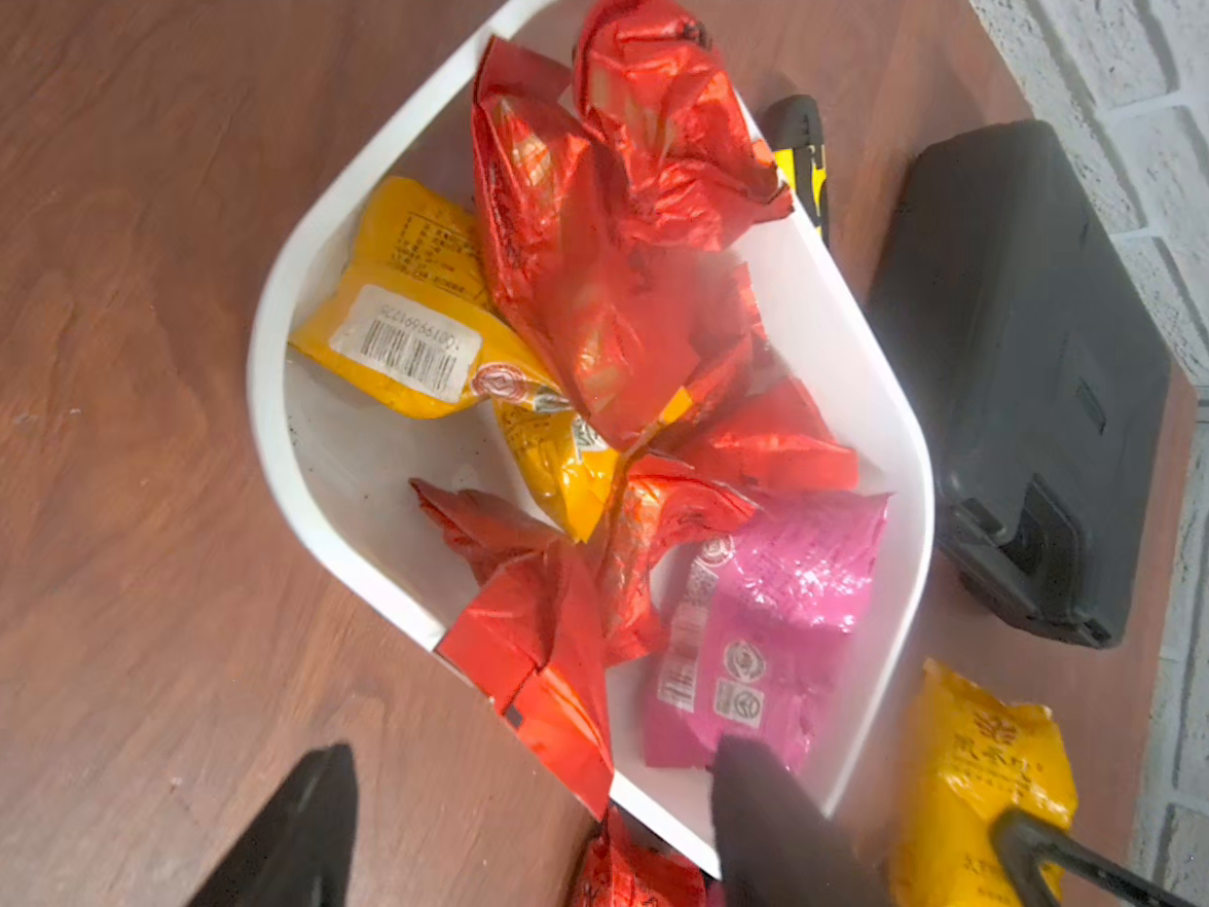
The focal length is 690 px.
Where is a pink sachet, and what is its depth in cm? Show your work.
Location: (774, 617)
Edge pixels: (674, 597), (848, 655)
Span in pixels = √((848 - 674)² + (655 - 597)²) = 183 px
Physical span ≈ 6.4 cm
Depth = focal length · physical span / span in pixels = 690 · 6.4 / 183 = 24.1 cm
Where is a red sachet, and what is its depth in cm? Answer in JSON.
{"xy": [530, 649], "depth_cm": 15.0}
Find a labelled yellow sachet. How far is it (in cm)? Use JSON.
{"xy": [401, 319], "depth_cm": 17.8}
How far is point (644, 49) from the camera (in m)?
0.17
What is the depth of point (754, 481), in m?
0.23
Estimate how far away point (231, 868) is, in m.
0.07
